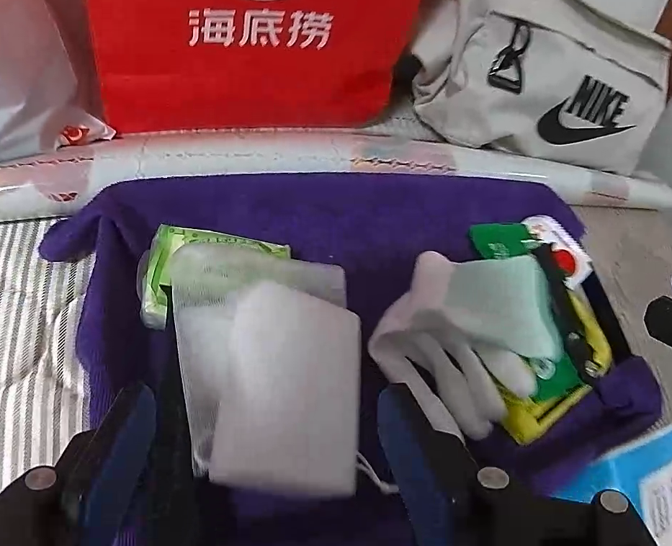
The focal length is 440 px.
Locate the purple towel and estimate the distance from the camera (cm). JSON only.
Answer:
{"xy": [317, 217], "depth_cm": 27.1}

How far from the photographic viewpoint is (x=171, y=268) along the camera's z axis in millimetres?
194

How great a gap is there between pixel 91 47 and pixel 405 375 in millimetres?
304

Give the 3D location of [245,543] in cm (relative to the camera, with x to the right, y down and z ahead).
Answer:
(-3.3, 10.9, 15.2)

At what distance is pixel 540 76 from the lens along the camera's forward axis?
322 mm

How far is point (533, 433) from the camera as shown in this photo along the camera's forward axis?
221mm

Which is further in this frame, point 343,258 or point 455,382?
point 343,258

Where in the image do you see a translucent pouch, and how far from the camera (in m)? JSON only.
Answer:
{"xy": [258, 289], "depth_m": 0.183}

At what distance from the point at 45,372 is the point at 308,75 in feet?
0.863

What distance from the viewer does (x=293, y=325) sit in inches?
6.94

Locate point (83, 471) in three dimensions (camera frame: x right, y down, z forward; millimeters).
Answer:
(-47, 39, 68)

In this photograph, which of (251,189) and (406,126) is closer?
(251,189)

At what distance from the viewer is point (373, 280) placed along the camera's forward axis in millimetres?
273

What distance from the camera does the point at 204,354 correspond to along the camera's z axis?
0.183m

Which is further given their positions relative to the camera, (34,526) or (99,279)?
(99,279)

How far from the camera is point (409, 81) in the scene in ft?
1.254

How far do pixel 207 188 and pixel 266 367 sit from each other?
12.5cm

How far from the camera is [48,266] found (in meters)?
0.226

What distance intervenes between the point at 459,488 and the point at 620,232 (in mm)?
446
